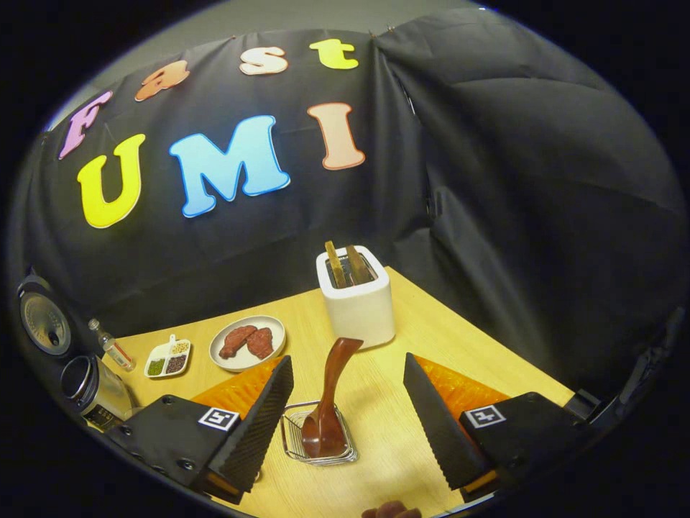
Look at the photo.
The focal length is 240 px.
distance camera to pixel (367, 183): 80.8 cm
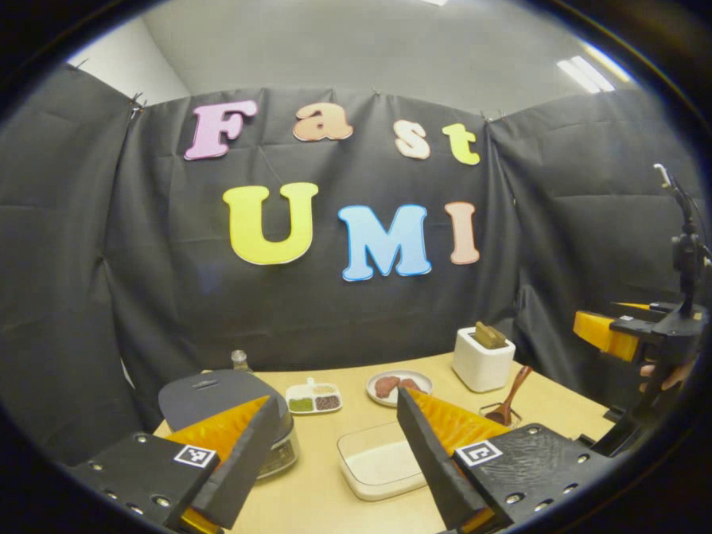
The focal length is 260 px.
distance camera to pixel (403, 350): 103.1 cm
